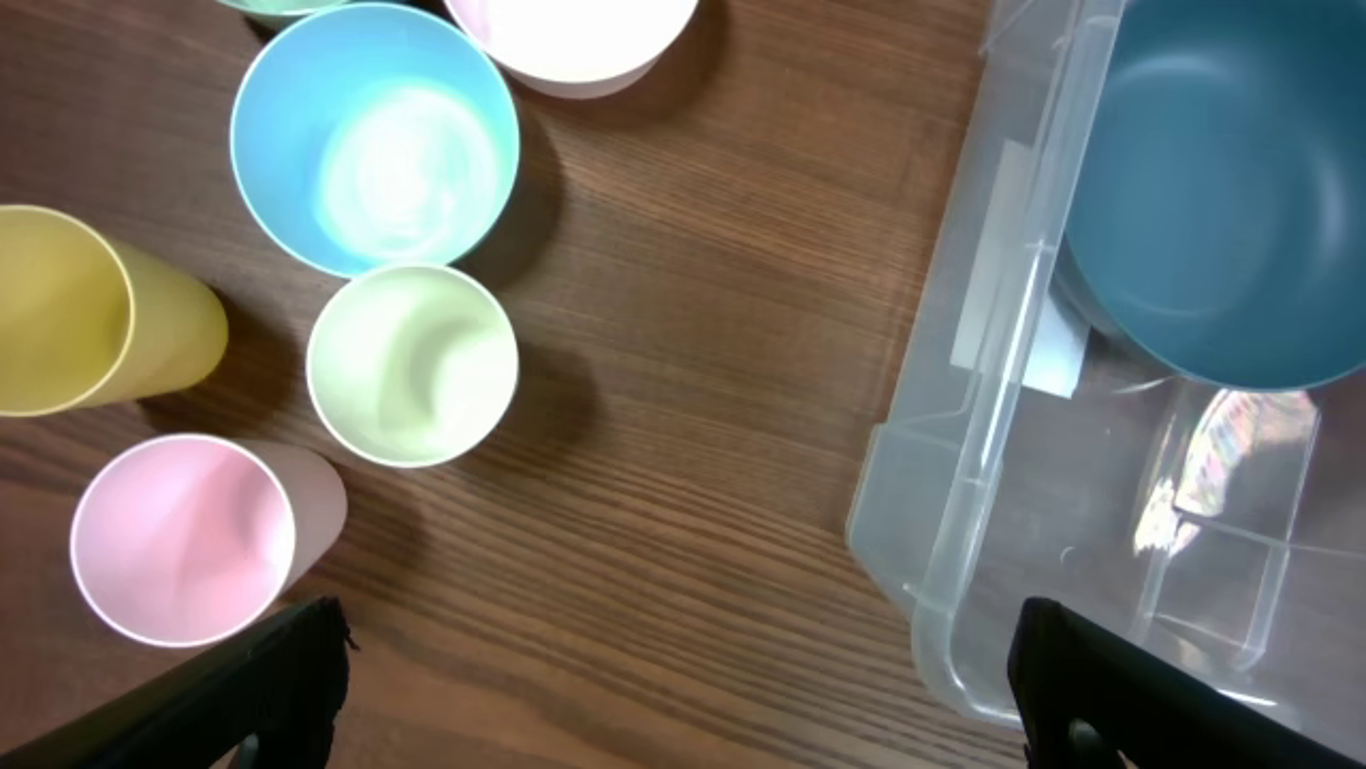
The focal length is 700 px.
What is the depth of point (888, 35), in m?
0.36
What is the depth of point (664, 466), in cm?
34.8
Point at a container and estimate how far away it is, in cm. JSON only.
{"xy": [1121, 490], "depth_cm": 36.8}
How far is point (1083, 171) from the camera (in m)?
0.36
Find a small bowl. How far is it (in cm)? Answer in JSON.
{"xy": [376, 137], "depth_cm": 33.6}
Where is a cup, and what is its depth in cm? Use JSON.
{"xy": [112, 321], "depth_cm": 32.4}
